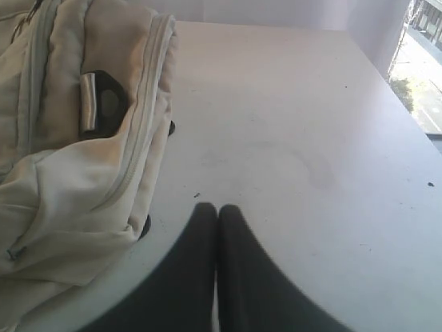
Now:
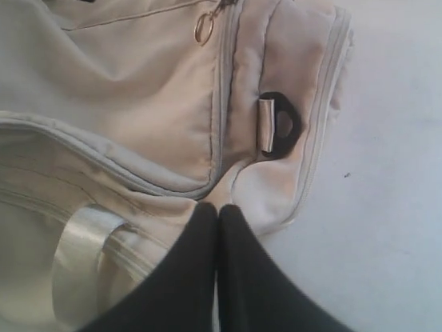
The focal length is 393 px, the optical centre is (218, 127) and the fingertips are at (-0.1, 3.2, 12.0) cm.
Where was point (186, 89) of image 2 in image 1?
out of view
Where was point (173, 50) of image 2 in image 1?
out of view
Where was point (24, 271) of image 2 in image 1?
out of view
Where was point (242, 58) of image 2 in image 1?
[58, 37]
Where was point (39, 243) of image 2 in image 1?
out of view
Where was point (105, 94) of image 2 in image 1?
out of view
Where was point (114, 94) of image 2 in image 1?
out of view
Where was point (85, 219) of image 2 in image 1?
out of view
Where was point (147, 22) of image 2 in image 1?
out of view
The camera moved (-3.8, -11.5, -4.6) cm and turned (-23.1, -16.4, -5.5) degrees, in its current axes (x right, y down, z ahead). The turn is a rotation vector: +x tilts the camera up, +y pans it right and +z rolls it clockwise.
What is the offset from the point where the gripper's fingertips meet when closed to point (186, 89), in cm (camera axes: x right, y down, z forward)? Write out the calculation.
Match in image 1: out of view, so can't triangulate
Depth ≈ 29.3 cm
Right of the camera = (x − centre x) × depth / focal length = (186 − 218) × 29.3 / 393 = -2.4 cm
Down from the camera = (y − centre y) × depth / focal length = (89 − 127) × 29.3 / 393 = -2.8 cm
Offset = (right, down, depth) − fingertips = (-2.4, -2.8, 29.3) − (-0.1, 3.2, 12.0) = (-2.3, -6.0, 17.3) cm
Between the fingers? no
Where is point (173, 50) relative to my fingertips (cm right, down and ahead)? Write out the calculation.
Match in image 1: out of view, so can't triangulate
Depth ≈ 32.5 cm
Right of the camera = (x − centre x) × depth / focal length = (173 − 218) × 32.5 / 393 = -3.7 cm
Down from the camera = (y − centre y) × depth / focal length = (50 − 127) × 32.5 / 393 = -6.4 cm
Offset = (right, down, depth) − fingertips = (-3.7, -6.4, 32.5) − (-0.1, 3.2, 12.0) = (-3.6, -9.6, 20.5) cm
Between the fingers? no
